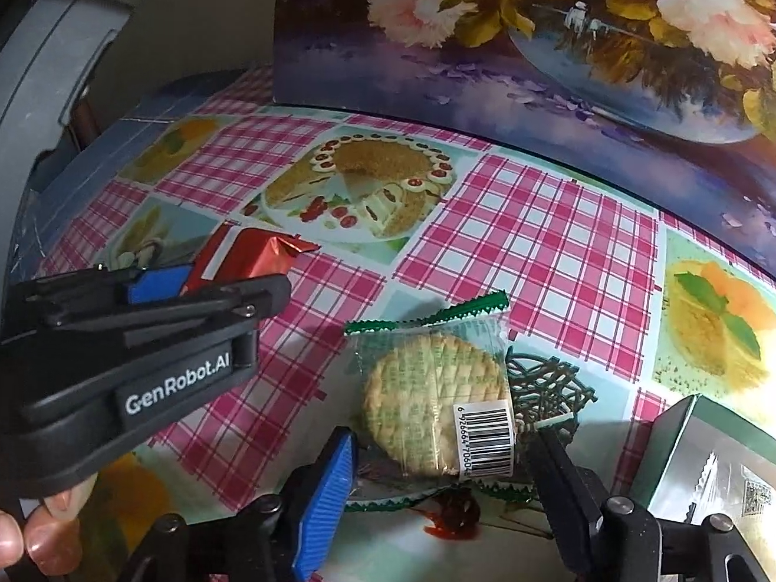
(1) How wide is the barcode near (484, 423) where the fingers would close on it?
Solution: roughly 1.8 centimeters
